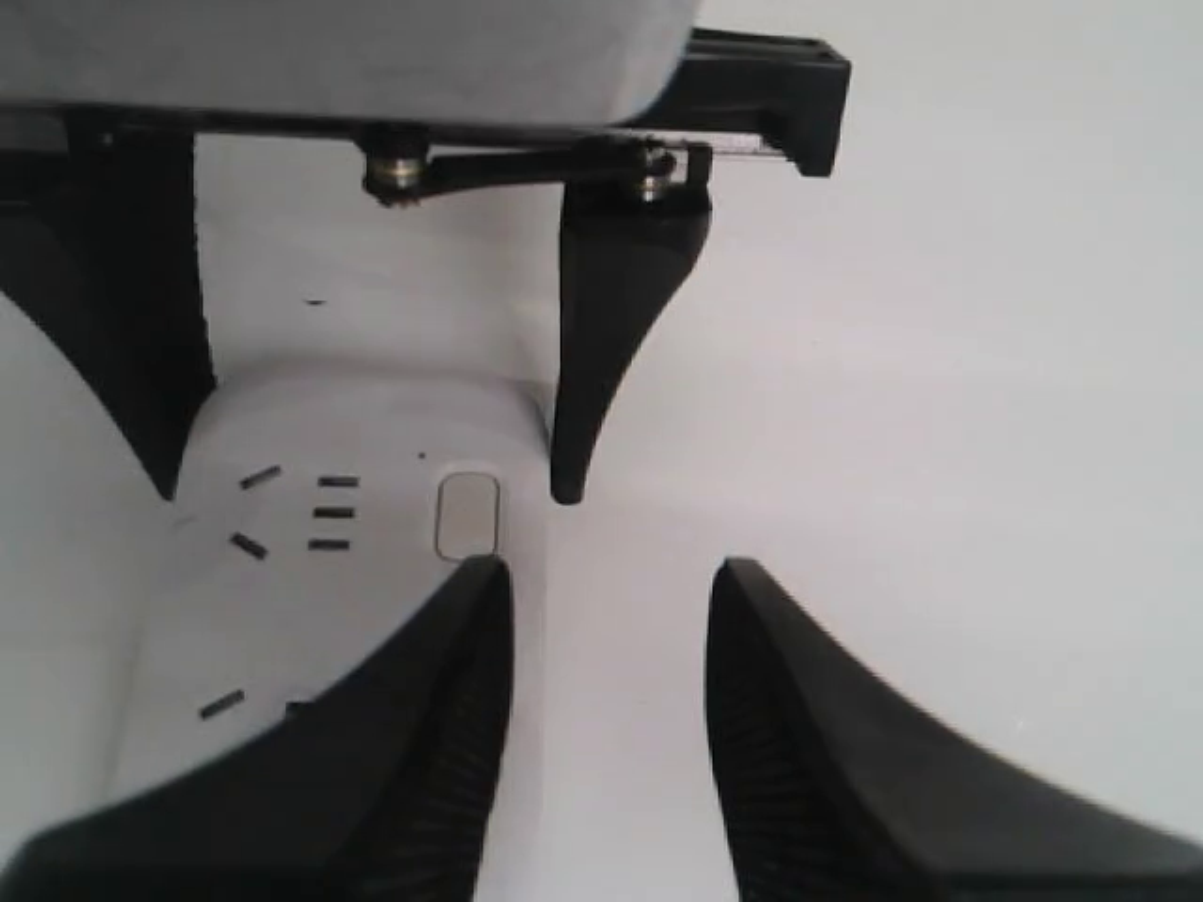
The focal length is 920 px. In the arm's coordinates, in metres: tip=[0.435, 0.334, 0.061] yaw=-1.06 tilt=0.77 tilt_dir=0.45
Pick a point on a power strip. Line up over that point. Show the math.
Power strip: pixel (320, 602)
Going straight down, the gripper lands at: (576, 727)
Offset right in the image: about -0.049 m
Offset up in the image: about 0.018 m
Image right, in the arm's axes = (cos(yaw), sin(yaw)) = (cos(-1.06), sin(-1.06)) = (0.489, -0.872)
Image up, in the arm's axes = (-sin(yaw), cos(yaw)) = (0.872, 0.489)
Move = offset right * image right + offset up * image up = -0.049 * (0.489, -0.872) + 0.018 * (0.872, 0.489) = (-0.008, 0.052) m
Goal = tip + move = (0.435, 0.334) + (-0.008, 0.052) = (0.427, 0.386) m
Length of the move = sqrt((-0.008)^2 + 0.052^2) = 0.053 m
Lined up before the move (within 0.02 m)? 0.053 >= 0.02, so no
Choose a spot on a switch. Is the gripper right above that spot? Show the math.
Switch: pixel (467, 517)
Going straight down, the gripper lands at: (576, 727)
Offset right in the image: about -0.023 m
Offset up in the image: about 0.036 m
Image right, in the arm's axes = (cos(yaw), sin(yaw)) = (cos(-1.06), sin(-1.06)) = (0.489, -0.872)
Image up, in the arm's axes = (-sin(yaw), cos(yaw)) = (0.872, 0.489)
Move = offset right * image right + offset up * image up = -0.023 * (0.489, -0.872) + 0.036 * (0.872, 0.489) = (0.020, 0.038) m
Goal = tip + move = (0.435, 0.334) + (0.020, 0.038) = (0.455, 0.372) m
Length of the move = sqrt(0.020^2 + 0.038^2) = 0.043 m
Lined up (within 0.02 m)? 0.043 >= 0.02, so no
